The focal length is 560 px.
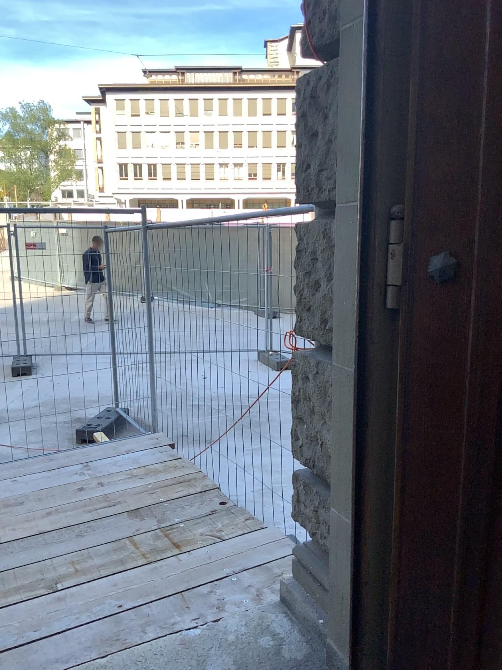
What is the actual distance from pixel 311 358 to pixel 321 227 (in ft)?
1.61

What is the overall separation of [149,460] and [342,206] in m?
2.81

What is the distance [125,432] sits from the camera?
4602 mm

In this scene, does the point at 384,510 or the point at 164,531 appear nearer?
the point at 384,510

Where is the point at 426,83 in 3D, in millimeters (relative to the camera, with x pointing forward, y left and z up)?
(1146, -363, 502)

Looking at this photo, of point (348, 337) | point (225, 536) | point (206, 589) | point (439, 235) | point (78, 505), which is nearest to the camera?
point (439, 235)

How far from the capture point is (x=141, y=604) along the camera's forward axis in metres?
2.39

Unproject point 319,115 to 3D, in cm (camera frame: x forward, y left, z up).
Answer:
(188, -23, 72)

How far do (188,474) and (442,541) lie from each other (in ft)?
8.47

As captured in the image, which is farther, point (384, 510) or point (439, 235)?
point (384, 510)

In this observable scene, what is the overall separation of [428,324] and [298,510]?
1283 mm

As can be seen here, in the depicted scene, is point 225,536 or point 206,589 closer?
point 206,589

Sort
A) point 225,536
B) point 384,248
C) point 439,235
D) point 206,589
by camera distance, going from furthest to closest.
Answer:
1. point 225,536
2. point 206,589
3. point 384,248
4. point 439,235

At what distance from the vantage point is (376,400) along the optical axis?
1.34 metres

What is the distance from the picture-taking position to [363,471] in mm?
1376

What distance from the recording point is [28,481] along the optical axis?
11.7 feet

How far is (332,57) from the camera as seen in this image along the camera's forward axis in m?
1.75

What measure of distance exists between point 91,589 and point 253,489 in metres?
1.78

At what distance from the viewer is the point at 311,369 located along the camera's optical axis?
208 centimetres

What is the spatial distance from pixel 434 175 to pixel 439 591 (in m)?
0.92

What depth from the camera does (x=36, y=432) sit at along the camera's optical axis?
4.40 metres

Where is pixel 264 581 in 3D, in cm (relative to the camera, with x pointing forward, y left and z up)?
(255, -6, -116)

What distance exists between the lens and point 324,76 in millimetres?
1819
